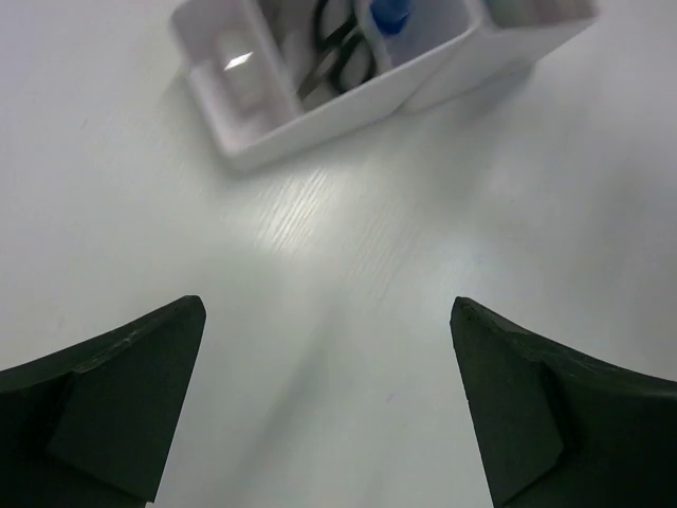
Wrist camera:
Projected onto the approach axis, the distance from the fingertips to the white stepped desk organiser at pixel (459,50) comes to six inches.
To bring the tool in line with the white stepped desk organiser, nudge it right.
